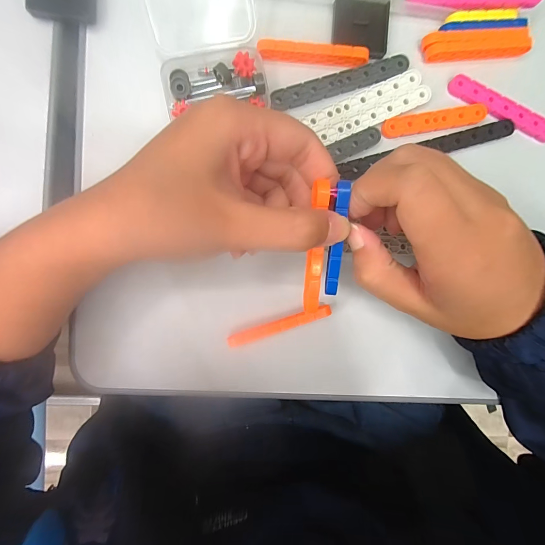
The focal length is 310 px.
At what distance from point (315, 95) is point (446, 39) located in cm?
9.6

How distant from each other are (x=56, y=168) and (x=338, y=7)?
0.711 ft

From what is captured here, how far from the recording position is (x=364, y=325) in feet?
0.73

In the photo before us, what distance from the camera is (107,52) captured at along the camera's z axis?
205 millimetres

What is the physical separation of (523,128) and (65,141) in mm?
320

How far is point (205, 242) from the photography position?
134mm

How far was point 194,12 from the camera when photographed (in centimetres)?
20.2

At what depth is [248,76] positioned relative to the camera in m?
0.20

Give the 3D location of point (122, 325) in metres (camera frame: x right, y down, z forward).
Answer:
(-0.103, 0.037, 0.211)

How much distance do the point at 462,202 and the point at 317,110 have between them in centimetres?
12.8

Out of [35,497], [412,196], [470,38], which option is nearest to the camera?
[412,196]

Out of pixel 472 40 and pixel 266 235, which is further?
pixel 472 40

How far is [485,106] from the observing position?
21.6 centimetres

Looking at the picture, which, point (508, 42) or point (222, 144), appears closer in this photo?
point (222, 144)

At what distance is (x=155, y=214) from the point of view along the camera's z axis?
124mm

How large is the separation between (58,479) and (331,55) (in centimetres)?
33.3

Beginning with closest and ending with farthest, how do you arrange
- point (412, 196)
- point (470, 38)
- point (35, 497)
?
point (412, 196), point (35, 497), point (470, 38)

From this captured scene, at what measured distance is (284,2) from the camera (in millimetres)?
207

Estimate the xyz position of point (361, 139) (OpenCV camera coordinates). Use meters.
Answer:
(0.062, -0.093, 0.212)

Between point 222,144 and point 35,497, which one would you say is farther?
point 35,497

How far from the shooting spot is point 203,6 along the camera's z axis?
0.662 ft

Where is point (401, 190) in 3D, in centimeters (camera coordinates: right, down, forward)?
(5.0, -3.2, 11.9)

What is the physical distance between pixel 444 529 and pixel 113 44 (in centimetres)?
40.1
